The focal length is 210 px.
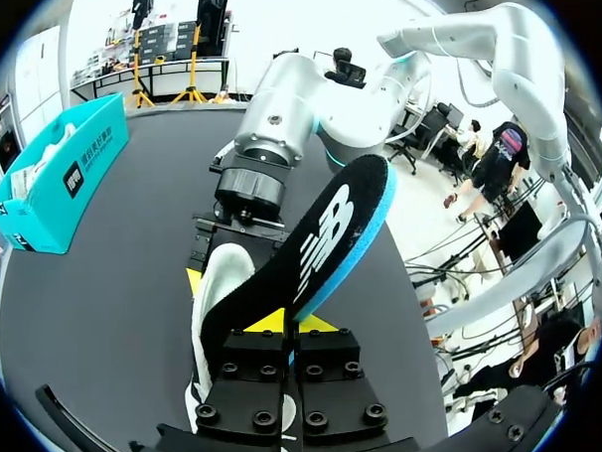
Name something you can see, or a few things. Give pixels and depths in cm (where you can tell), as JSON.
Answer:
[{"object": "shoe", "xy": [220, 285], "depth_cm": 21.9}, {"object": "insole", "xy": [334, 235]}]

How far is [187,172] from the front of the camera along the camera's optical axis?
40.4 centimetres

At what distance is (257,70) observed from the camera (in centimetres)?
221.0

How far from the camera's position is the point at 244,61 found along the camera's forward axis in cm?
205.5

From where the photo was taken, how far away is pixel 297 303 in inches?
3.83

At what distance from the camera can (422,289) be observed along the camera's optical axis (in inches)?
36.83

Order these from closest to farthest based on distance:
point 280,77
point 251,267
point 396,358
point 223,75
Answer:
point 251,267 → point 280,77 → point 396,358 → point 223,75

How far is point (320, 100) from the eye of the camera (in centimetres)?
26.2

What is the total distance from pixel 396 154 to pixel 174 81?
326.5cm

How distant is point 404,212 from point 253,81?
252.8 centimetres

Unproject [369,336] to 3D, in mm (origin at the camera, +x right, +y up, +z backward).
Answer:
(112, -177, -294)

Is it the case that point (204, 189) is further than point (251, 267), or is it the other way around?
point (204, 189)

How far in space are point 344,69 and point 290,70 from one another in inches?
73.20

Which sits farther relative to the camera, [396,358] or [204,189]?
[204,189]

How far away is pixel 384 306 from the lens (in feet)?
1.105

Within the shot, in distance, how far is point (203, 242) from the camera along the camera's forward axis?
0.771 ft

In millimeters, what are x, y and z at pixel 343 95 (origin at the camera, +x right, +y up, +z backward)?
(62, 185, -254)

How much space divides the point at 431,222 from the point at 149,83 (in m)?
4.066
